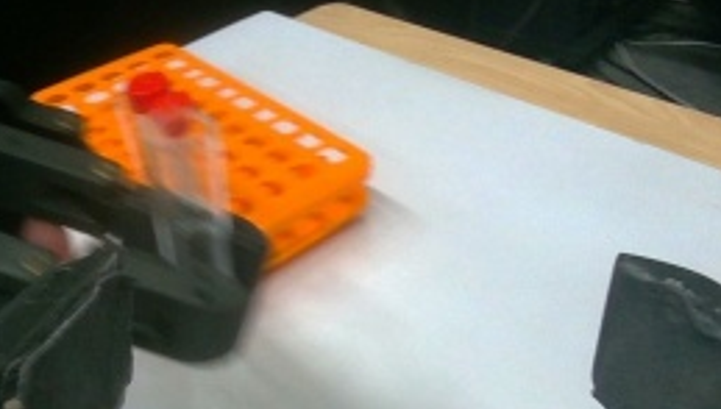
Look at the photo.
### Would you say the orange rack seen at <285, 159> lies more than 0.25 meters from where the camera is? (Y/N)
Y.

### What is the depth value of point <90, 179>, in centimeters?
14.5 centimeters.

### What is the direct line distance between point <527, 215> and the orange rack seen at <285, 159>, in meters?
0.149 meters.

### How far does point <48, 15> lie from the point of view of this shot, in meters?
1.035 meters.

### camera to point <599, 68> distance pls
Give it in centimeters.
181.6 centimeters.

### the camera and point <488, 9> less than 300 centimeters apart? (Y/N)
Y.

